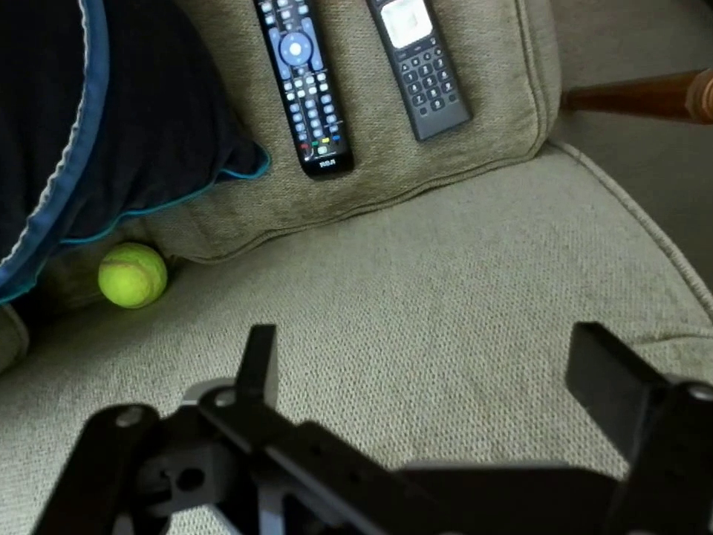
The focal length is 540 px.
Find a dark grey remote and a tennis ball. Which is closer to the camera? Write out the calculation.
Dark grey remote: at (407, 24), depth: about 43.8 cm
Tennis ball: at (133, 273), depth: about 52.0 cm
Depths: 43.8 < 52.0
Answer: dark grey remote
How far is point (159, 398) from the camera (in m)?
0.384
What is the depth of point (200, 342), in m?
0.413
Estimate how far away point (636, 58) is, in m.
0.867
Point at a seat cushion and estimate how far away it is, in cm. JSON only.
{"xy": [424, 298], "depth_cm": 37.2}
